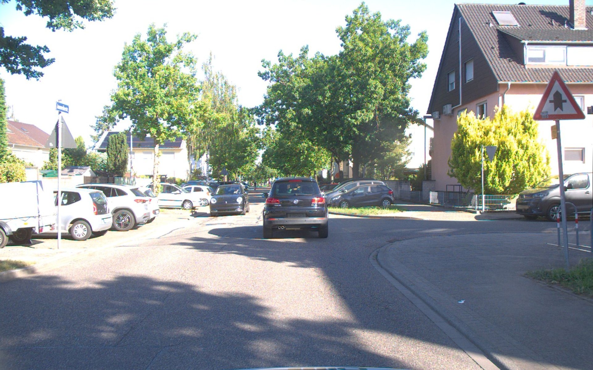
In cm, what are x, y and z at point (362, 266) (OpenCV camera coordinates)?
(118, 155, 964)

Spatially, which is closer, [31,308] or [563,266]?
[31,308]

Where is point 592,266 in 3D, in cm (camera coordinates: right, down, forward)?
(463, 129, 795)

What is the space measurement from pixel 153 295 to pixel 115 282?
53.5 inches

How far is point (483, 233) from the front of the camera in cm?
1504

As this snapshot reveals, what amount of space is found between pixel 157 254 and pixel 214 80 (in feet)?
120

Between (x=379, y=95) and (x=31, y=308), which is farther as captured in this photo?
(x=379, y=95)

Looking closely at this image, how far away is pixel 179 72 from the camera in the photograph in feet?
94.6

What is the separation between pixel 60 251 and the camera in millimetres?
11309

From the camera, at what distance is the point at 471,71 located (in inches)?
1272

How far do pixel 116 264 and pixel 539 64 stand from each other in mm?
26920

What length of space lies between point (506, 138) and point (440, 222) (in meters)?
6.89

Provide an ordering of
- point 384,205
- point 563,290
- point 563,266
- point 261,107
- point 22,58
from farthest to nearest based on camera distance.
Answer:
1. point 261,107
2. point 384,205
3. point 22,58
4. point 563,266
5. point 563,290

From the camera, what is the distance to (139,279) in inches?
321

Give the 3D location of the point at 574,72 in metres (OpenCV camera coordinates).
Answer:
(15.60, -5.93, 28.43)

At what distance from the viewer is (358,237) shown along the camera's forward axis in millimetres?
13910

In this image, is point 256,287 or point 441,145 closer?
point 256,287

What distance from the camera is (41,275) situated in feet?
29.3

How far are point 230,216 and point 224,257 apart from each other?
44.1 feet

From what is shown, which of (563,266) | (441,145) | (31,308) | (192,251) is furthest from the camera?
(441,145)

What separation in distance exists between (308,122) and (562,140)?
55.9 feet

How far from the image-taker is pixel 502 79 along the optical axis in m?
27.8

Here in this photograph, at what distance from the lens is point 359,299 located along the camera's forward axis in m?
6.72
